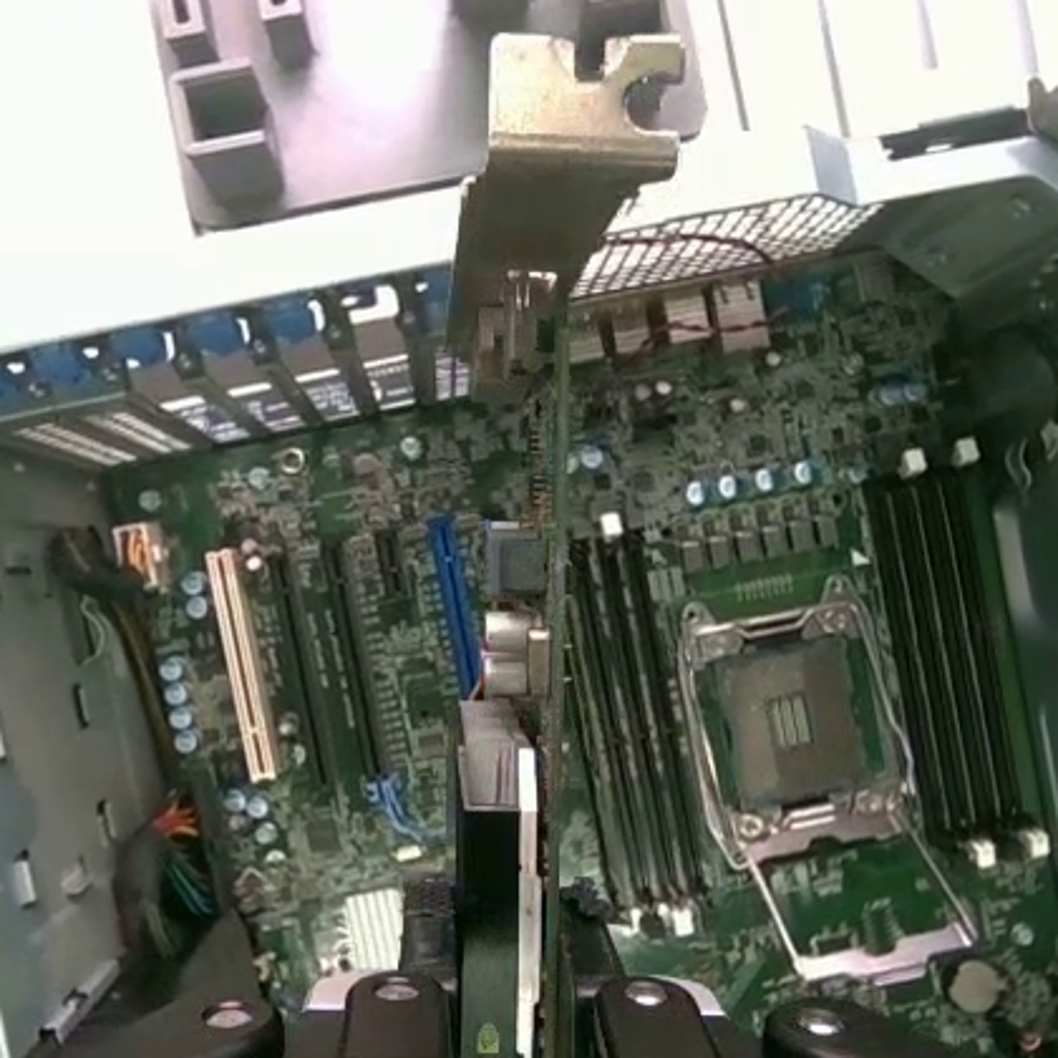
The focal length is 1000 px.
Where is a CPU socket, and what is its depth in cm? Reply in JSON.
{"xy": [797, 739], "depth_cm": 37.5}
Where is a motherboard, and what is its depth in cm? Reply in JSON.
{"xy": [802, 809], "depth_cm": 37.3}
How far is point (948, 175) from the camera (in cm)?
24.0
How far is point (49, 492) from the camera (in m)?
0.322
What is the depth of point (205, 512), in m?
0.374
